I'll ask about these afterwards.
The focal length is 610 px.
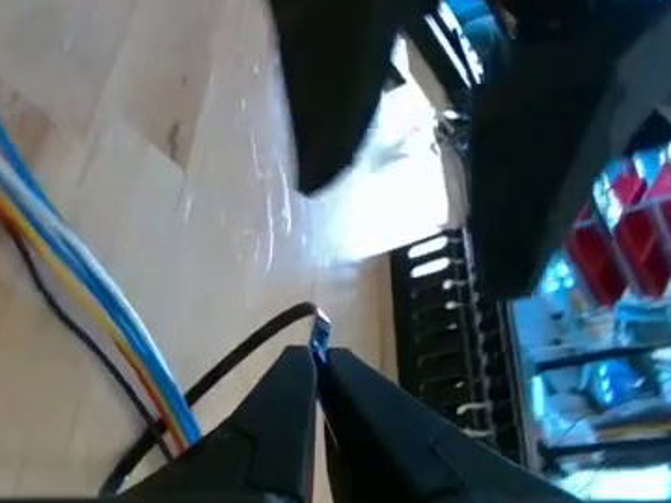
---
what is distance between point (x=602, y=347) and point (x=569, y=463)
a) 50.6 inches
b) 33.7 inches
b) 33.7 inches
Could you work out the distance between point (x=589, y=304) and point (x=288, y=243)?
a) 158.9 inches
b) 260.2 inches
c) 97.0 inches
a) 158.9 inches
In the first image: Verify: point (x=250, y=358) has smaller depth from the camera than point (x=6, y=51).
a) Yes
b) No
b) No
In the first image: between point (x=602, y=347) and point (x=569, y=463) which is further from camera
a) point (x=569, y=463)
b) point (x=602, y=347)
b) point (x=602, y=347)
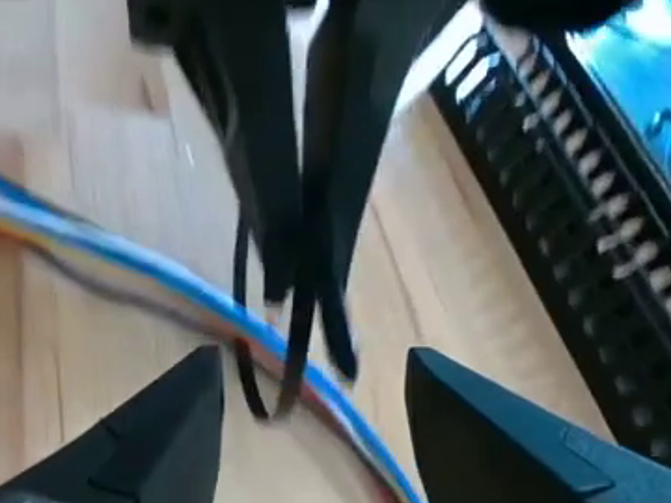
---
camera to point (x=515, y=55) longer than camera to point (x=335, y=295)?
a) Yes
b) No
a) Yes
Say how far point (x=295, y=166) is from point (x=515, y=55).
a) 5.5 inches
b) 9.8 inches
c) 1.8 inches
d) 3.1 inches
b) 9.8 inches
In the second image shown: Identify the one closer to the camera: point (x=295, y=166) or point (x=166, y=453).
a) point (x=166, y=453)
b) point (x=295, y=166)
a) point (x=166, y=453)
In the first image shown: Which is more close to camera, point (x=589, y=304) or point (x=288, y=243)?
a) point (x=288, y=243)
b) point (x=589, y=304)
a) point (x=288, y=243)
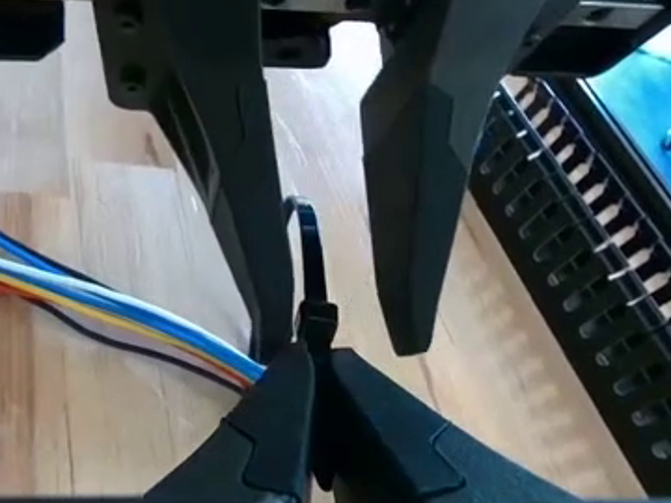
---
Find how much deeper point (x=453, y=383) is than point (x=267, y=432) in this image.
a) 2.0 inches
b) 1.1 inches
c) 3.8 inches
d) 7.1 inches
d) 7.1 inches
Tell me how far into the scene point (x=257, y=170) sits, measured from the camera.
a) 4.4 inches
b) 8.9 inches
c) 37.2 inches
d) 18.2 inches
a) 4.4 inches
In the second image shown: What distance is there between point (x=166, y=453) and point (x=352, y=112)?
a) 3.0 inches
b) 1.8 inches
a) 3.0 inches
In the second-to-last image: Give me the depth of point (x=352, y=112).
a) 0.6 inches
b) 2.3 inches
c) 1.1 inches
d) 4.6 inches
d) 4.6 inches
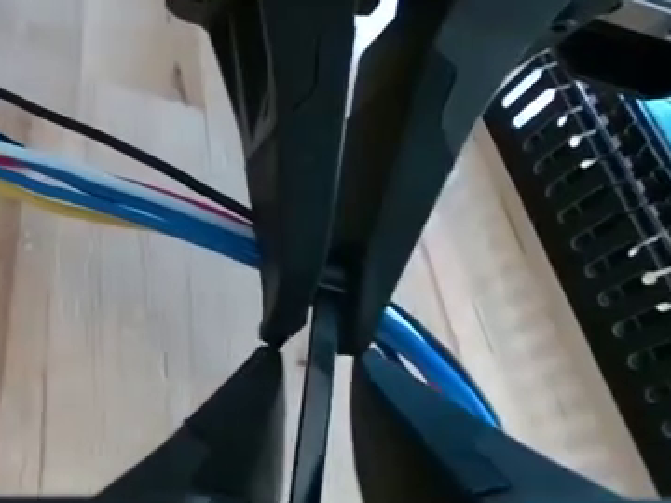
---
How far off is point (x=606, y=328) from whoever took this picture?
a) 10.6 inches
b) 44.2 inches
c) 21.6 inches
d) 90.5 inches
a) 10.6 inches
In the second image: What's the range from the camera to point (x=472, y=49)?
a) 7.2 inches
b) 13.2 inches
b) 13.2 inches
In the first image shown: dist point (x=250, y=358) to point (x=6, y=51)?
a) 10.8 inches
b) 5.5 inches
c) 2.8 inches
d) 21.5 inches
b) 5.5 inches
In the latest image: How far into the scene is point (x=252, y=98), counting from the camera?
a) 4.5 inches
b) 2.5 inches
a) 4.5 inches
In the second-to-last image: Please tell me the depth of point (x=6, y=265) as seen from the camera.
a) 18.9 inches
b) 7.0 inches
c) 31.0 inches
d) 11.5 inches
b) 7.0 inches
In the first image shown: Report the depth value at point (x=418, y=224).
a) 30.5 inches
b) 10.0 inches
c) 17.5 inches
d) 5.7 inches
c) 17.5 inches
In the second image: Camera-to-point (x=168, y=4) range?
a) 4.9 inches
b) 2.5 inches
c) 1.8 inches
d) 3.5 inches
a) 4.9 inches
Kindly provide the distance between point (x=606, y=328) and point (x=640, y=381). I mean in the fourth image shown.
1.0 inches
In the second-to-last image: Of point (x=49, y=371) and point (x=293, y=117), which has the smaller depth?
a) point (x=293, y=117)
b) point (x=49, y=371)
b) point (x=49, y=371)
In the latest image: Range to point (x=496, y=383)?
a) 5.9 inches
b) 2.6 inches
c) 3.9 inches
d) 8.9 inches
d) 8.9 inches
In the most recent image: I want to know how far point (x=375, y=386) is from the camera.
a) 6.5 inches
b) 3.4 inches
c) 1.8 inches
b) 3.4 inches
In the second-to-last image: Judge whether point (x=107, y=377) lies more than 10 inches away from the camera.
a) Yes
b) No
b) No
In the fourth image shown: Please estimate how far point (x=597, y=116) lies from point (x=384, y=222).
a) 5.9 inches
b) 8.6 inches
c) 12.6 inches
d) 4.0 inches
b) 8.6 inches
